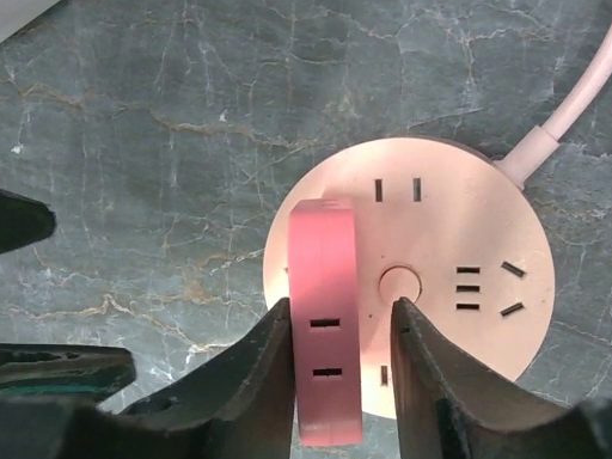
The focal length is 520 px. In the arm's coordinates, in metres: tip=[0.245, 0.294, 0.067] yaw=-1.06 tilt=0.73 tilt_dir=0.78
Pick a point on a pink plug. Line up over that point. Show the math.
Pink plug: pixel (322, 259)
Spot straight below the gripper: (344, 307)
Gap right in the image ≈ 0.000 m
Gap up in the image ≈ 0.019 m
Image right, in the arm's axes = (cos(yaw), sin(yaw)) = (cos(-1.06), sin(-1.06)) = (0.489, -0.872)
Image up, in the arm's axes = (-sin(yaw), cos(yaw)) = (0.872, 0.489)
Move = gap right × image right + gap up × image up = 0.000 × (0.489, -0.872) + 0.019 × (0.872, 0.489) = (0.017, 0.009) m
Target = tip + move = (0.245, 0.294) + (0.017, 0.009) = (0.262, 0.303) m
Distance to move = √(0.017² + 0.009²) = 0.019 m
Lined up before moving (within 0.02 m)? 0.019 < 0.02, so yes
